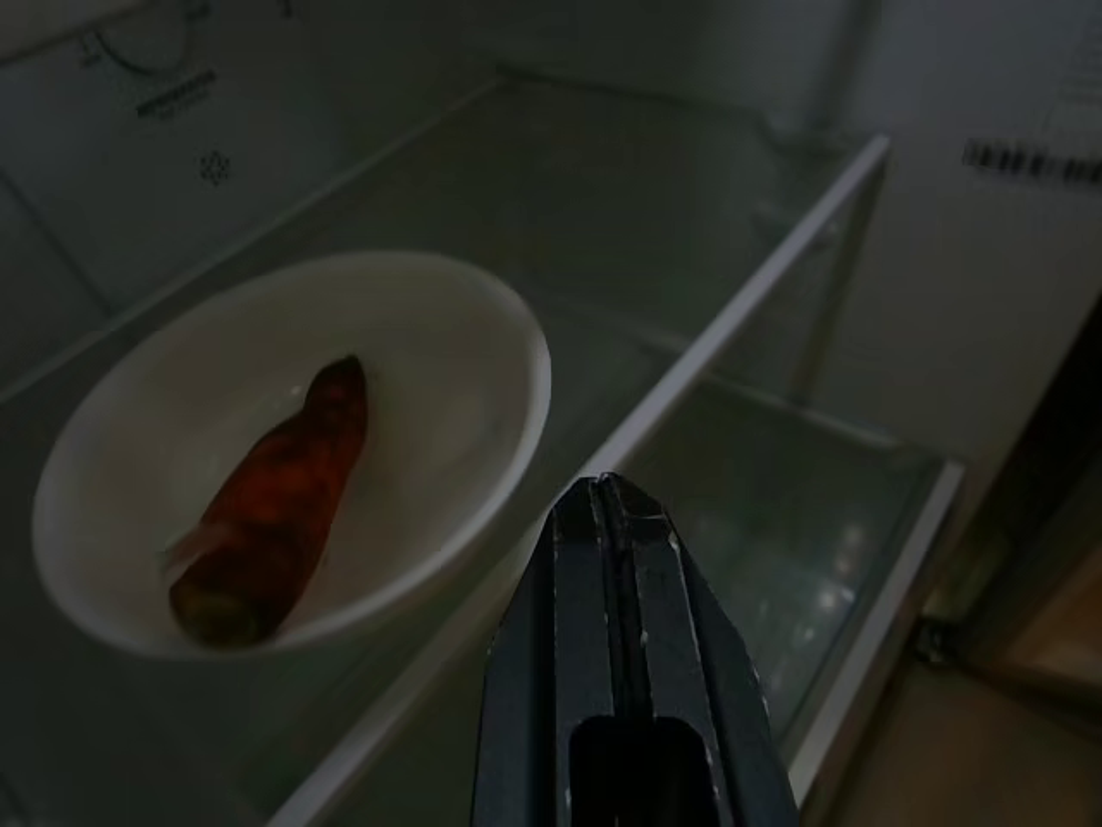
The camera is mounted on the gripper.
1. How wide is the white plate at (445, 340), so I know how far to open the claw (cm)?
14.4cm
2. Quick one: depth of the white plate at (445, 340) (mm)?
255mm
